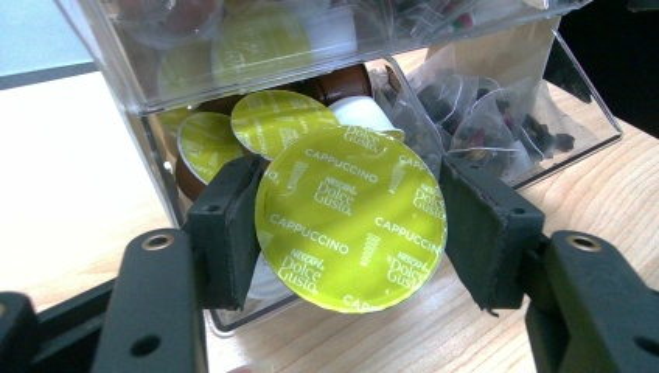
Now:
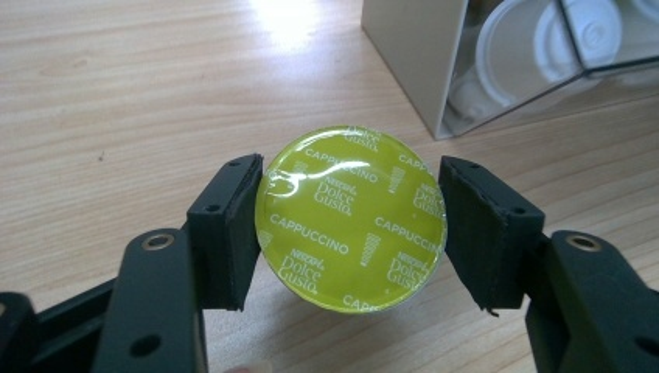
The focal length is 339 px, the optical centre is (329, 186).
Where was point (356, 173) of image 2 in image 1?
moved
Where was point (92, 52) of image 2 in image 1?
out of view
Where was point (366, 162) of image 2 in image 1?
moved
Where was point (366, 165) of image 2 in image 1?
moved
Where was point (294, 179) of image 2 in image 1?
moved
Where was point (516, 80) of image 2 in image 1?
hidden
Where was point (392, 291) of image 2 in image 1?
moved
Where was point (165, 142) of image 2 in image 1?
out of view
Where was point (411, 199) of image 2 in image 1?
moved
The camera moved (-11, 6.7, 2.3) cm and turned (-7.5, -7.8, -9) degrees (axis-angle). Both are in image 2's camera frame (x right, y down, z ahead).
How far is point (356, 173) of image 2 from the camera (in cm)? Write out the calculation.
In image 1: it moved, so can't triangulate
Depth ~ 8.6 cm
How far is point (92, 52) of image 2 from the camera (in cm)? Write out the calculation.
In image 1: out of view, so can't triangulate
Depth ~ 23.0 cm
